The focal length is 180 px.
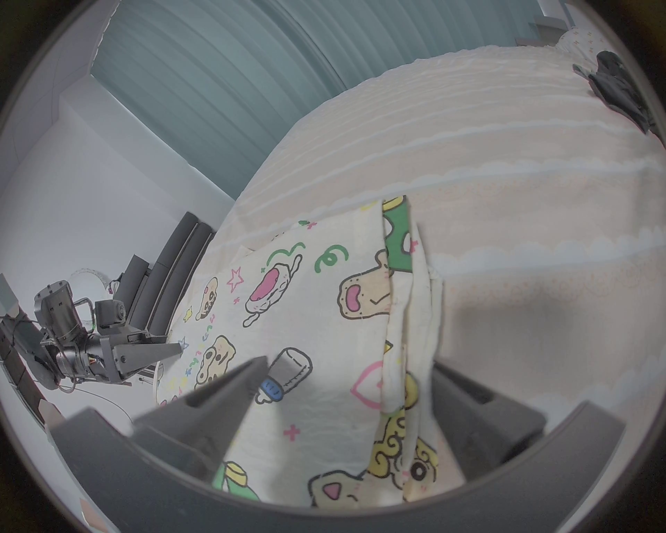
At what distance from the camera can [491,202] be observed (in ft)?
0.292

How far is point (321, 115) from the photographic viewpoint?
59.4 cm

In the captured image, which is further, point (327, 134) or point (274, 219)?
point (327, 134)

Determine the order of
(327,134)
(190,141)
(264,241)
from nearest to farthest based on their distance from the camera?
(264,241) → (327,134) → (190,141)

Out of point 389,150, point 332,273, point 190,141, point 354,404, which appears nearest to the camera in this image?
point 354,404

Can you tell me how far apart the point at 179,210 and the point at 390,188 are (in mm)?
2133

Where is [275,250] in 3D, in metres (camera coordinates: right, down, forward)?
(-0.043, -0.013, 0.131)

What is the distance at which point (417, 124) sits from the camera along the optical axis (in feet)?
0.592

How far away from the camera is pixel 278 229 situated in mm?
232

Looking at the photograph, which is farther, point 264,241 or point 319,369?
point 264,241

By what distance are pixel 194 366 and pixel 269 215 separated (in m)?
0.233

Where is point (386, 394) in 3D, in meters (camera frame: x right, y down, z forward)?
(0.022, 0.050, 0.060)

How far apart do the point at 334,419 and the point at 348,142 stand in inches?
13.38

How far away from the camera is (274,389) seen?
3.14 inches

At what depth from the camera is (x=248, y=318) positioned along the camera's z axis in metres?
0.117

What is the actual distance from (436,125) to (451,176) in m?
0.110

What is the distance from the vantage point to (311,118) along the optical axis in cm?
69.9

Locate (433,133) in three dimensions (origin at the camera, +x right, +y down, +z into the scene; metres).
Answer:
(0.113, -0.149, 0.154)

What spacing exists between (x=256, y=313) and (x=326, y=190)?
162mm

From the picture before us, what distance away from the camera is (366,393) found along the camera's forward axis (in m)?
0.063

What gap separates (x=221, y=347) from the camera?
0.380 feet

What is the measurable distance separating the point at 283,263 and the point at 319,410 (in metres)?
0.091

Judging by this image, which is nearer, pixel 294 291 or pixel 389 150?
pixel 294 291
